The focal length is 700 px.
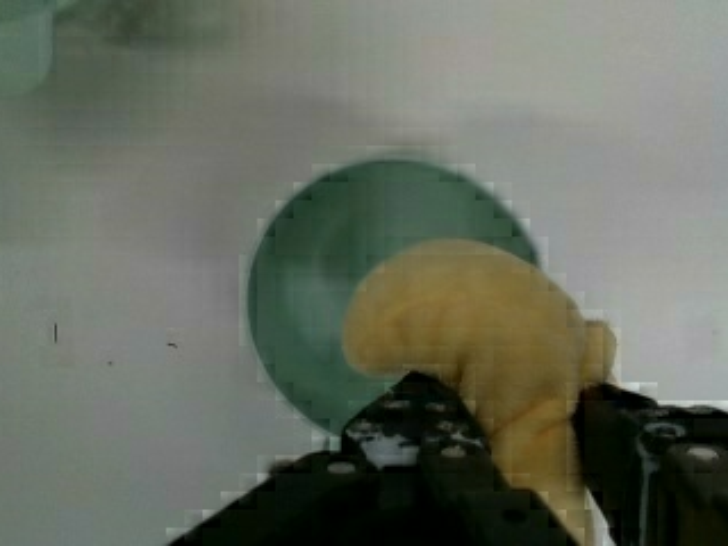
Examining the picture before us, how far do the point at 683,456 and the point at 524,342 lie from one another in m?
0.05

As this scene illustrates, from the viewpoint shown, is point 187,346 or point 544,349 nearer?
point 544,349

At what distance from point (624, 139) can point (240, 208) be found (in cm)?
19.6

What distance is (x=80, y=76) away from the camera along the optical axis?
35.0 centimetres

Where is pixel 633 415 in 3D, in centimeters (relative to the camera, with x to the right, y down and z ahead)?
(5.1, 2.7, 13.2)

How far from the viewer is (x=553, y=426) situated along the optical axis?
154 mm

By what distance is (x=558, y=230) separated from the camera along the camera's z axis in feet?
1.14

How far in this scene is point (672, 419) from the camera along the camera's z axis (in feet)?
0.43

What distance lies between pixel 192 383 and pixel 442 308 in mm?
201

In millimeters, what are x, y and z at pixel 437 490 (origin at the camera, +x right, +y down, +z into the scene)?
(10, 31, 99)

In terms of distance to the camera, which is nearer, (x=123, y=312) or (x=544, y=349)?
(x=544, y=349)

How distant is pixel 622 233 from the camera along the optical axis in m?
0.35

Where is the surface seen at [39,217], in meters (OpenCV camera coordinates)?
(-0.159, -0.027, 0.347)

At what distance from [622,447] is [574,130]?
0.25 m

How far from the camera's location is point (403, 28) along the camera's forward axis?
35.3 centimetres

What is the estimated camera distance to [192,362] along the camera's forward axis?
1.111 feet

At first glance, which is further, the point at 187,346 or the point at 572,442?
the point at 187,346

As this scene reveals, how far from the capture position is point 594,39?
1.176 ft

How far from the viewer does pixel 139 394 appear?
13.21 inches

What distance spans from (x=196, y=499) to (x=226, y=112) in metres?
0.19

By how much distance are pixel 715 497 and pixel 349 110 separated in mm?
281
